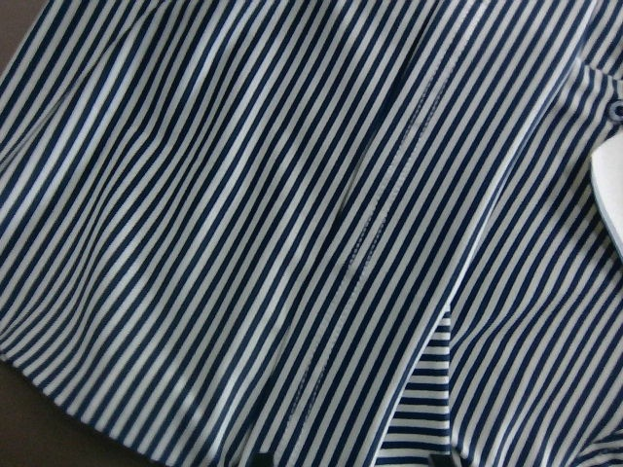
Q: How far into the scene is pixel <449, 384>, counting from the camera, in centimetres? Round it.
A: ~20 cm
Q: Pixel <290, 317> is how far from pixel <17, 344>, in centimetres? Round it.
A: ~12 cm
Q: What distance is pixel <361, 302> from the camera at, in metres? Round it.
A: ~0.20 m
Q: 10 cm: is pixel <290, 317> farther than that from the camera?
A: Yes
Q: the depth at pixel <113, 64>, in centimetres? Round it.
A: ~21 cm
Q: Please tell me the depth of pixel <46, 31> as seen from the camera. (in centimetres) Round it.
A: ~21 cm
